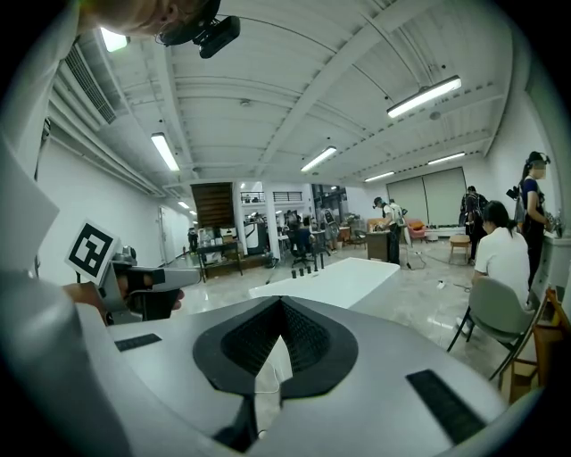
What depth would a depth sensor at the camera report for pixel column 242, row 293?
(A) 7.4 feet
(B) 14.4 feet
(A) 7.4 feet
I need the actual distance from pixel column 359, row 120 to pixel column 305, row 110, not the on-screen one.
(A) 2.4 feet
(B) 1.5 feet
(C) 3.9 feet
(C) 3.9 feet
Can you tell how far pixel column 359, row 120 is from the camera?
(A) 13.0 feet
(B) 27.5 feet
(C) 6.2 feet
(C) 6.2 feet
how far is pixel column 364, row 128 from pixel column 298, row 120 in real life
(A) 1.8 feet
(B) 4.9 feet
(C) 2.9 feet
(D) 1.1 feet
(B) 4.9 feet
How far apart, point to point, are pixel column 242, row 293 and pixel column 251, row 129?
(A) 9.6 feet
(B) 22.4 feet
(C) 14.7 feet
(A) 9.6 feet
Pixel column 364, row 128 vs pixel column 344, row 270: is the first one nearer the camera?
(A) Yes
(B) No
(B) No
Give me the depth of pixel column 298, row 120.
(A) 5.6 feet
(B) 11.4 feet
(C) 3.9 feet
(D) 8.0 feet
(A) 5.6 feet
